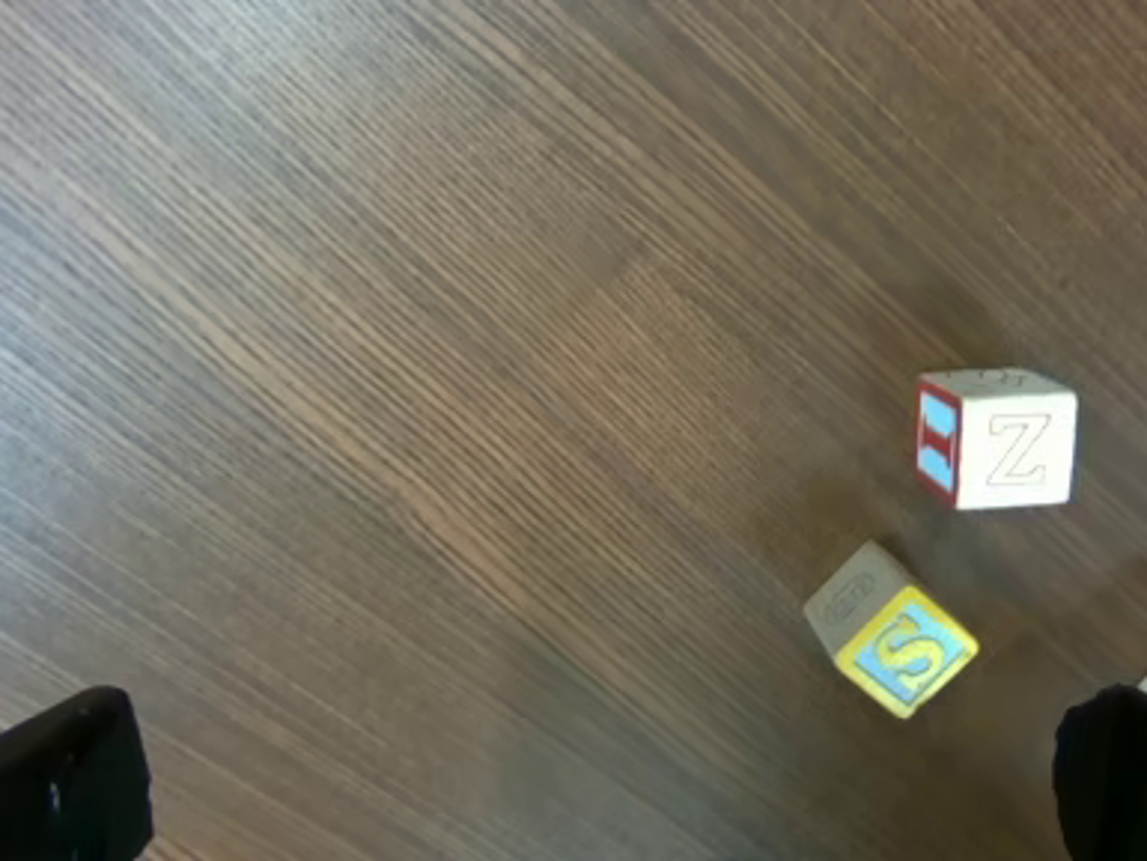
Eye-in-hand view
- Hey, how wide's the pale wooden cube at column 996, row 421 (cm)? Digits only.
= 4
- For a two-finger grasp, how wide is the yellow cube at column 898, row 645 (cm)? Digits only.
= 4
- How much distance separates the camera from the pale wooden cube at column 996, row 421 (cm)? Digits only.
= 24
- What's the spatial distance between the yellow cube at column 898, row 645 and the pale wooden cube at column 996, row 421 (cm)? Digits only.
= 6
